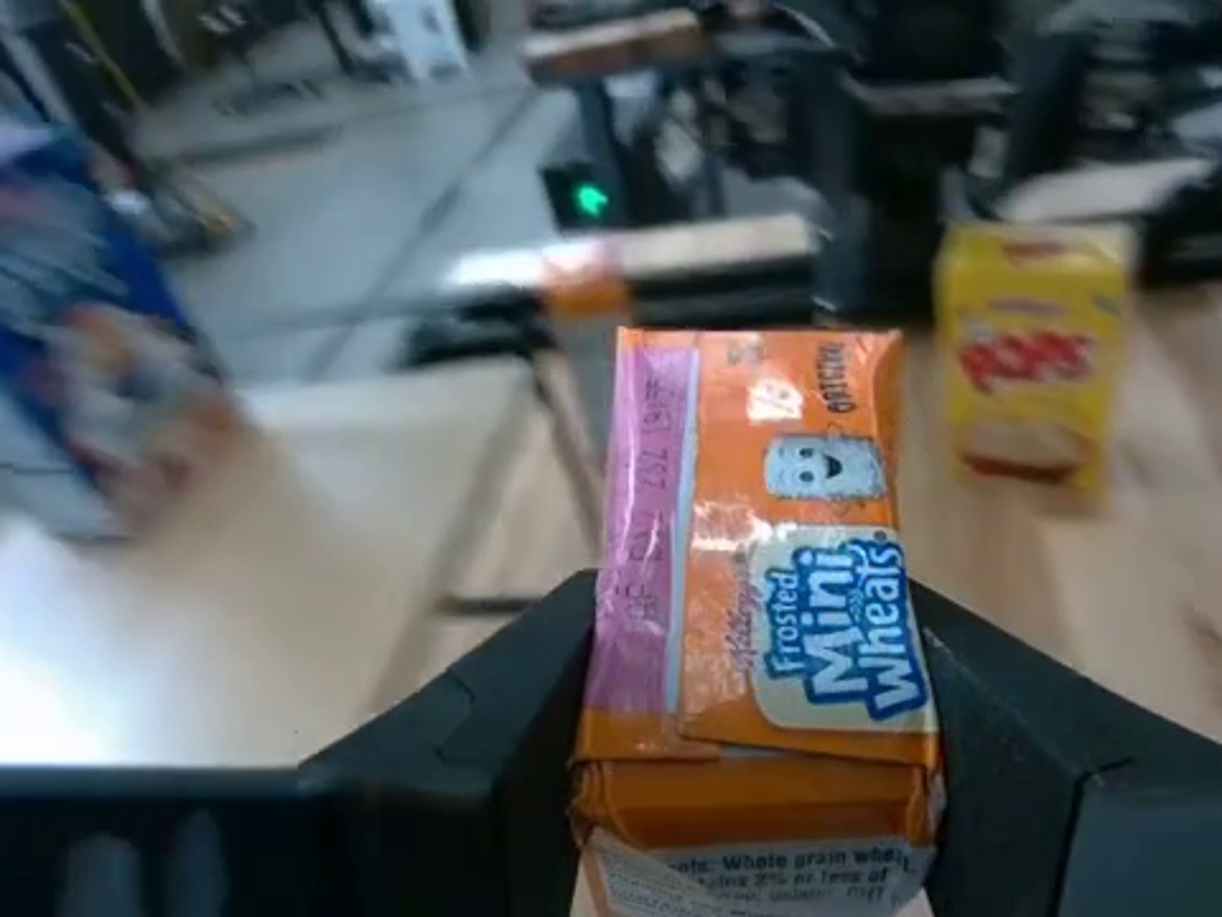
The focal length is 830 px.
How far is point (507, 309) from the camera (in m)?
0.66
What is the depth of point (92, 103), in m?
3.57
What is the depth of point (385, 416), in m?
0.32
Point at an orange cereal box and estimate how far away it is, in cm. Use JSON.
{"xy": [757, 803], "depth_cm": 8.0}
